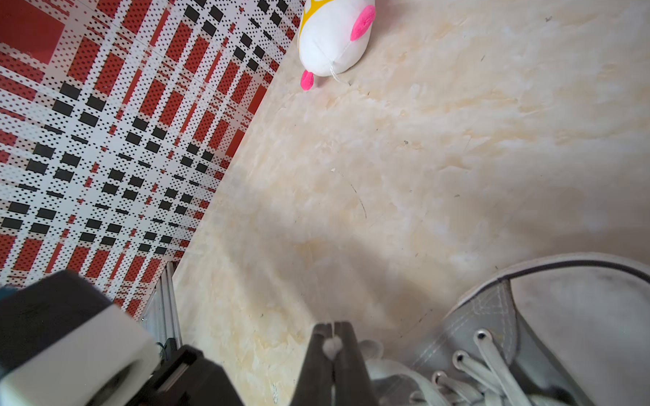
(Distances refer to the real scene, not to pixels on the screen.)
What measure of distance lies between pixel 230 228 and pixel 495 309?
16.74 inches

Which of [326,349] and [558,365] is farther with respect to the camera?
[558,365]

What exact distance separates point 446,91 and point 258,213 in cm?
30.7

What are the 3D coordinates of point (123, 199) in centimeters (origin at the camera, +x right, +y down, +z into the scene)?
(-42.8, -0.6, 52.7)

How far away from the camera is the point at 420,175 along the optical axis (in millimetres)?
229

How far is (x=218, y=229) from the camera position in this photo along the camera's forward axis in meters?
0.490

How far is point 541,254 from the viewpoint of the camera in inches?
6.08

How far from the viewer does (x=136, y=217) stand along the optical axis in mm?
554

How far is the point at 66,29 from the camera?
0.399 m

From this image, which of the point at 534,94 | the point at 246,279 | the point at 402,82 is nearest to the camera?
the point at 534,94

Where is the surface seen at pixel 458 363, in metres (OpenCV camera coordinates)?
(0.072, 0.081, 0.130)

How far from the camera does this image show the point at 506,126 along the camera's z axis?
19.2 centimetres

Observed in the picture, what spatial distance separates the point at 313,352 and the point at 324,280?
0.192 meters

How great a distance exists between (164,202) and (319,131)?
1.419ft

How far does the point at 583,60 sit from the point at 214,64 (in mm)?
581

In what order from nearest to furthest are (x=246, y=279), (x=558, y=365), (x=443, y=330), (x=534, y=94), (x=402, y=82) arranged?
(x=558, y=365), (x=443, y=330), (x=534, y=94), (x=402, y=82), (x=246, y=279)

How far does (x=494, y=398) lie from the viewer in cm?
11.4

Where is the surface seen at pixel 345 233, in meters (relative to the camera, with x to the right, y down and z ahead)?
(0.023, 0.031, 0.269)

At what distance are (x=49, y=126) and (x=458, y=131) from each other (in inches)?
24.85

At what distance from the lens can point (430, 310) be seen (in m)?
0.188

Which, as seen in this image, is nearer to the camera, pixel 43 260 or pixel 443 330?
pixel 443 330

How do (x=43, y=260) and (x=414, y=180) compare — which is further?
(x=43, y=260)

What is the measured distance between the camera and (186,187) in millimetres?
588
